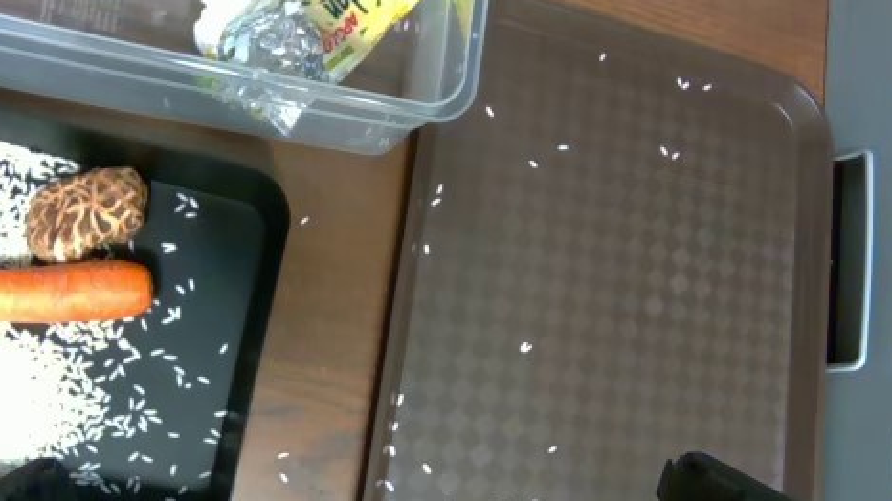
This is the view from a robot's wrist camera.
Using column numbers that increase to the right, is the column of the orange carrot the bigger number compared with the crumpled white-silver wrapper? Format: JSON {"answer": "no"}
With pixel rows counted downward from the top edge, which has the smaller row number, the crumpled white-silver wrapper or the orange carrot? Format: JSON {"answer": "the crumpled white-silver wrapper"}
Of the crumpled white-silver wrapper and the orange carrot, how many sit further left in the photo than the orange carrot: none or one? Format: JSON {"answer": "none"}
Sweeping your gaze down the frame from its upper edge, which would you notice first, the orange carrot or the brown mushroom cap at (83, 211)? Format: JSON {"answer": "the brown mushroom cap"}
